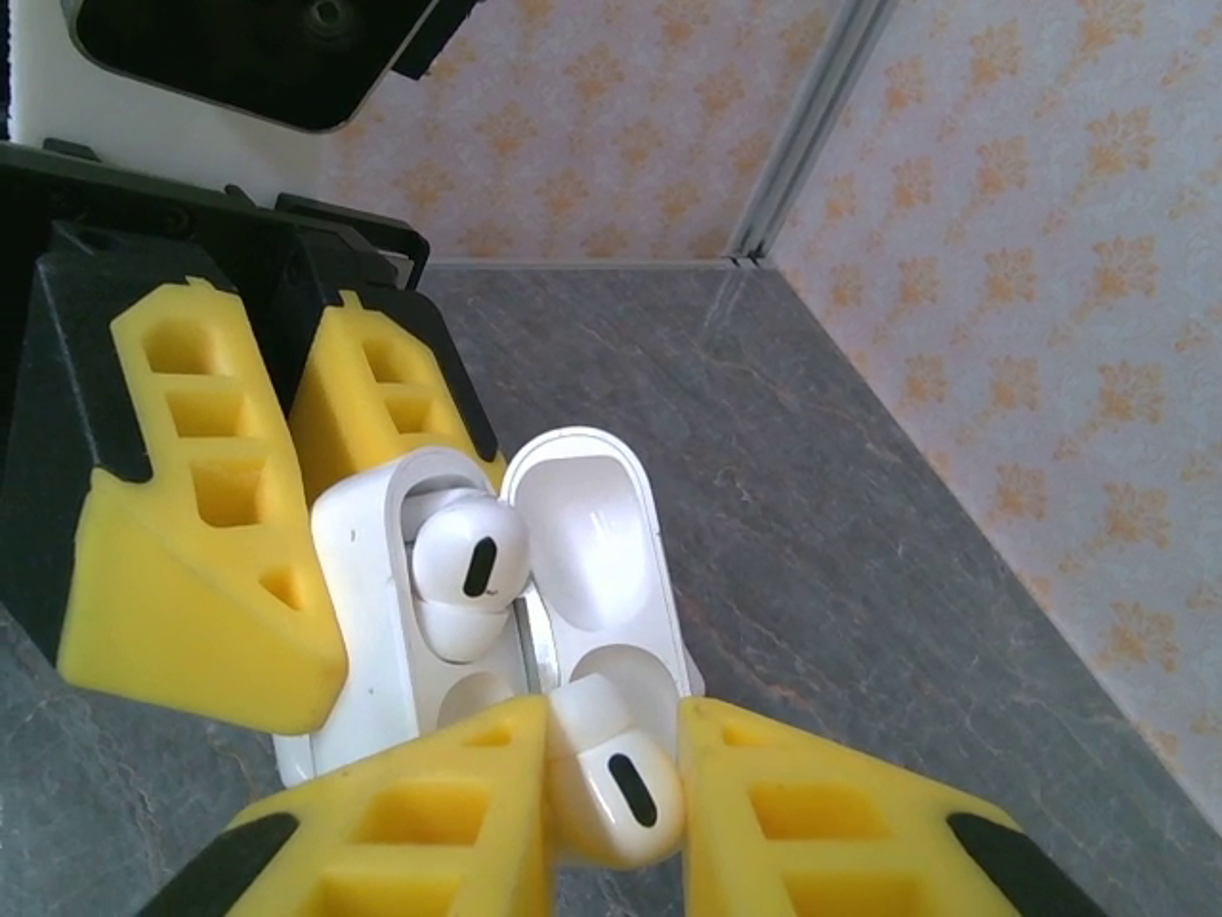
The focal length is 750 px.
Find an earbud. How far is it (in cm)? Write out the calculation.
Pixel: (613, 782)
Opposite edges: (581, 679), (637, 866)
Size in the image = √((637 − 581)² + (866 − 679)²) = 195 px
Actual size ≈ 2.1 cm
Depth = focal length × actual size / size in the image = 750 × 2.1 / 195 = 8.1 cm
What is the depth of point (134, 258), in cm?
11.0
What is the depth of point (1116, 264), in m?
0.568
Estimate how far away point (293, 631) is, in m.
0.094
